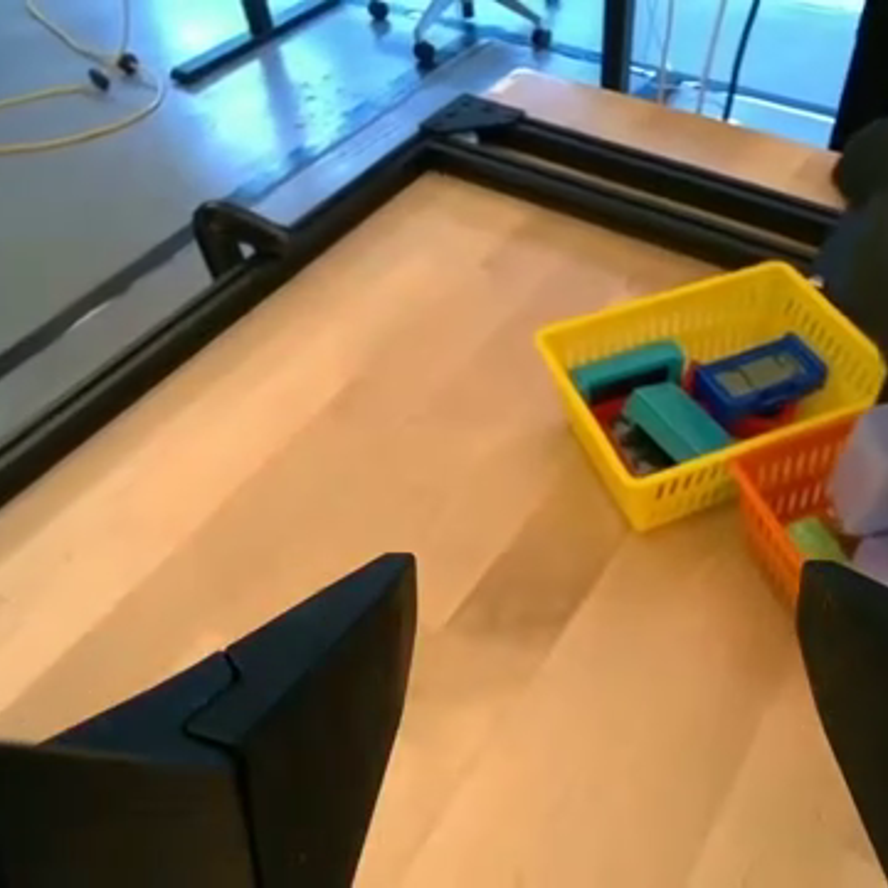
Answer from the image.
Question: Determine whether the yellow bin @ x=738, y=309 must move left or right to become horizontally centred in the image.
Answer: Left

Question: Which sideways direction, as seen in the image, moves the gripper away from the small blue charger block @ x=765, y=378?
Answer: Left

